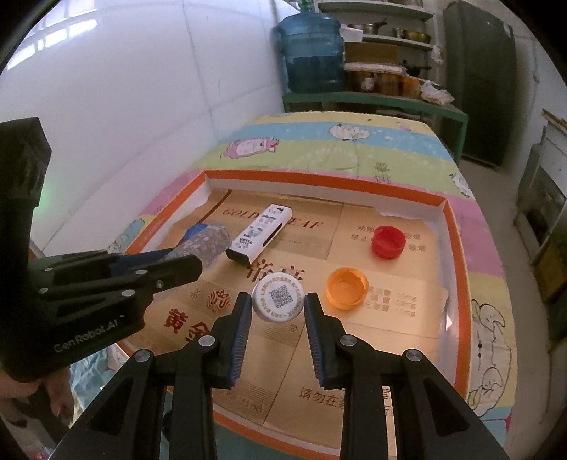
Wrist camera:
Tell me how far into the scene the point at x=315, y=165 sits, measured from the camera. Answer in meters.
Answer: approx. 0.300 m
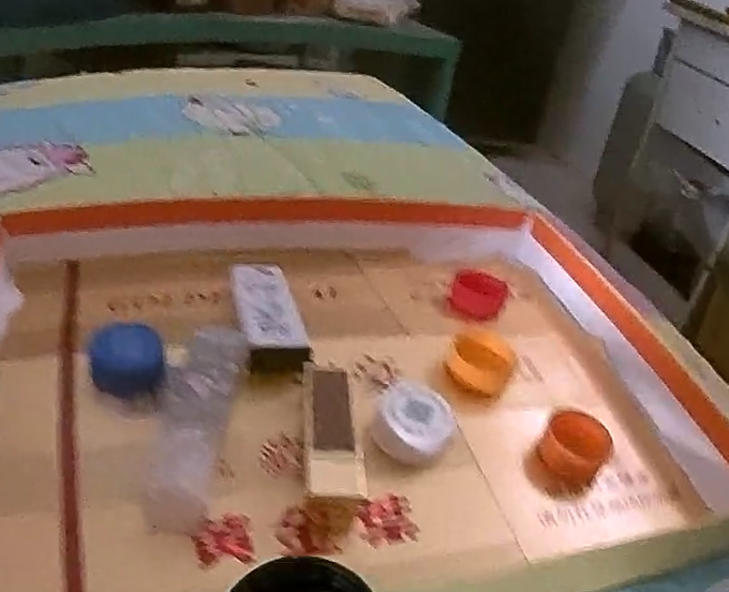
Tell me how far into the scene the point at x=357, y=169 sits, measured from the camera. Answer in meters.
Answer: approx. 0.482 m
